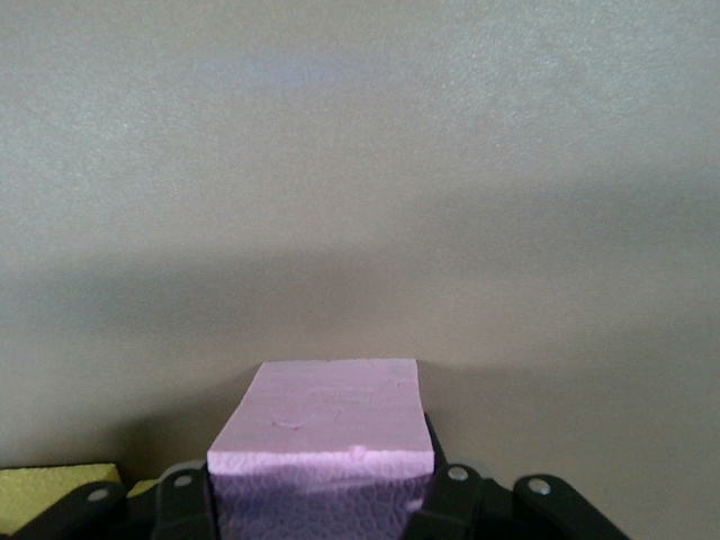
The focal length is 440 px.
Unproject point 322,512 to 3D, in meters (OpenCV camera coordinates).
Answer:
(-0.010, 0.062, 0.112)

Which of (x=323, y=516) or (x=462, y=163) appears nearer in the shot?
(x=323, y=516)

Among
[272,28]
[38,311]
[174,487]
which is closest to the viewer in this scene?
[174,487]

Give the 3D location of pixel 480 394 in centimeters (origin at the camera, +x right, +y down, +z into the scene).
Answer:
(4.6, 4.8, 16.9)

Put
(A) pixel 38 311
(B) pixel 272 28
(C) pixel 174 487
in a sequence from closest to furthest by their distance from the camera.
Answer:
(C) pixel 174 487
(B) pixel 272 28
(A) pixel 38 311

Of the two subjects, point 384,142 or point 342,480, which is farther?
point 384,142

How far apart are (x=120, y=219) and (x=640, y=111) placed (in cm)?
18.6

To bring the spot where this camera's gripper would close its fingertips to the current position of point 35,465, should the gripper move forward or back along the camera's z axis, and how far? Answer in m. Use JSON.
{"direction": "forward", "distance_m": 0.019}

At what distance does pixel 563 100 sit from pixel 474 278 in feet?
0.22

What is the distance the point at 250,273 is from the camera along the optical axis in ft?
0.52

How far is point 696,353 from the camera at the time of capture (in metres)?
0.16

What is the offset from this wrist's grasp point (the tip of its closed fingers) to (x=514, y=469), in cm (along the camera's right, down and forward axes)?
(7.3, 2.1, 1.2)

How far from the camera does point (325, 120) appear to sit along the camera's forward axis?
0.15 meters

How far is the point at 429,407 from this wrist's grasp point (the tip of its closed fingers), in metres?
0.04

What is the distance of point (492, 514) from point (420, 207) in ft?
0.31

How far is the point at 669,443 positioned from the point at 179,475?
0.18 metres

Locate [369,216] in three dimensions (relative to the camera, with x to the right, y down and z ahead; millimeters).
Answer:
(2, -19, 153)

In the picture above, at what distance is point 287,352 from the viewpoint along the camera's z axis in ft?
0.54

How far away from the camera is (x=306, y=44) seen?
141mm

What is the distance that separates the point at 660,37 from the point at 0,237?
0.792 ft

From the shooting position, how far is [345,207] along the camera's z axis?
152mm

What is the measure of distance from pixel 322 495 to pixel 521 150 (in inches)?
4.90

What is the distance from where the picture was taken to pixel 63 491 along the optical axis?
0.17 m

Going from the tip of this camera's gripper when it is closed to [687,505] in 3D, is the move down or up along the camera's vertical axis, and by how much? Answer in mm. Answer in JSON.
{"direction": "down", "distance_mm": 36}

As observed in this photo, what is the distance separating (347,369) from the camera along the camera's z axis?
0.514 feet

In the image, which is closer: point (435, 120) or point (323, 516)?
point (323, 516)

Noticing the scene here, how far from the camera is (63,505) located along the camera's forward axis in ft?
0.33
